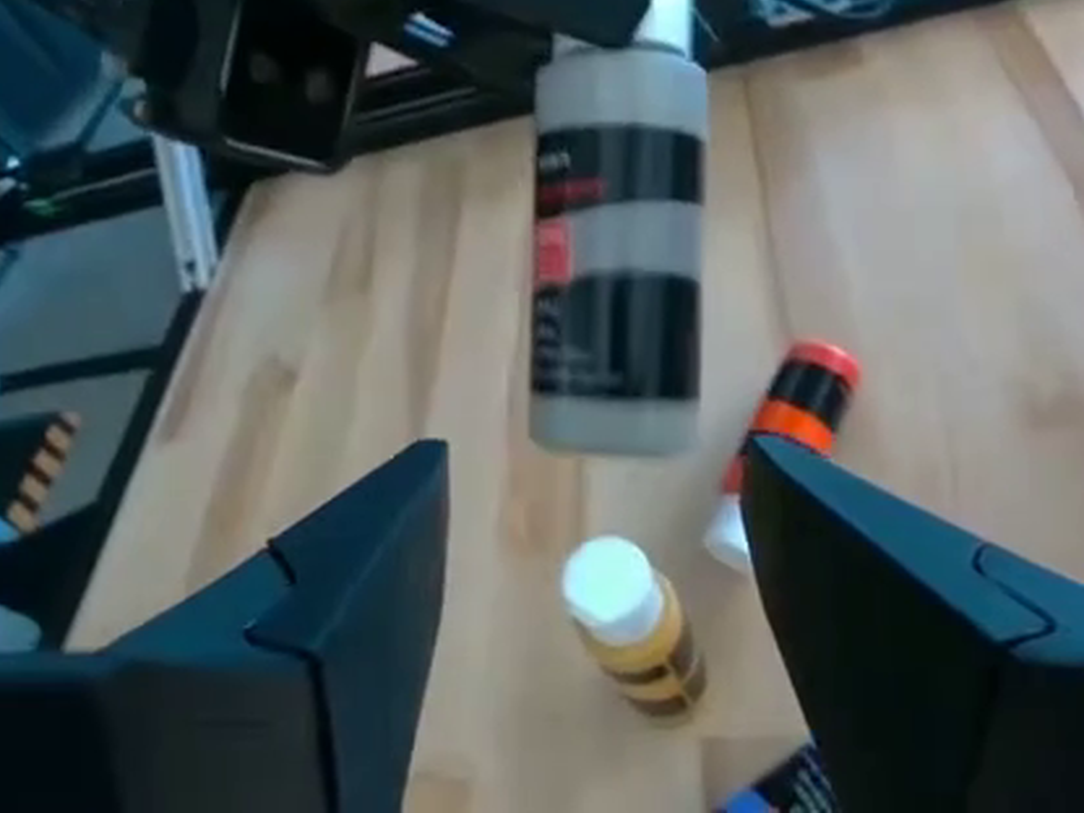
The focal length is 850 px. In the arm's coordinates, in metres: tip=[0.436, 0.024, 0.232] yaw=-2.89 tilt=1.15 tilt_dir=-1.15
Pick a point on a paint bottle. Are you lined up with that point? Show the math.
Paint bottle: at (618, 95)
Going straight down, the gripper lands: below the picture
Error right in the picture ≈ 0.008 m
Error up in the picture ≈ 0.079 m
Picture right, in the arm's axes = (cos(yaw), sin(yaw)) = (cos(-2.89), sin(-2.89)) = (-0.969, -0.249)
Picture up, in the arm's axes = (-sin(yaw), cos(yaw)) = (0.249, -0.969)
Move = error right * picture right + error up * picture up = 0.008 * (-0.969, -0.249) + 0.079 * (0.249, -0.969) = (0.012, -0.079) m
Target = tip + move = (0.436, 0.024) + (0.012, -0.079) = (0.448, -0.055) m
Distance to move = sqrt(0.012^2 + (-0.079)^2) = 0.080 m
Lined up (within 0.02 m)? 0.080 >= 0.02, so no
